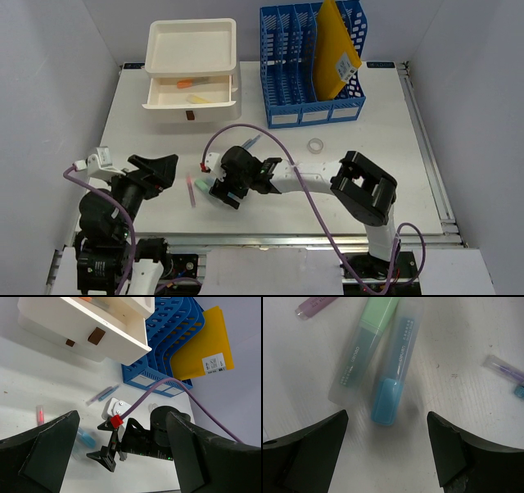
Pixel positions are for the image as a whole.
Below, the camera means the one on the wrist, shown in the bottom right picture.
Determine whether the gripper is lined up with the blue highlighter at pixel (393, 384) to a tolerance of 1.4 in.

yes

Still short of the purple pen at pixel (316, 303) after the jaws advance 5 in straight ahead?

no

Determine whether the purple pen at pixel (316, 303) is positioned to the right of the gripper in the frame.

no

Which side would I find the green highlighter at pixel (365, 350) on relative to my fingers, left or right? Reply in plain English.

Compared with the jaws, the green highlighter at pixel (365, 350) is off to the left.

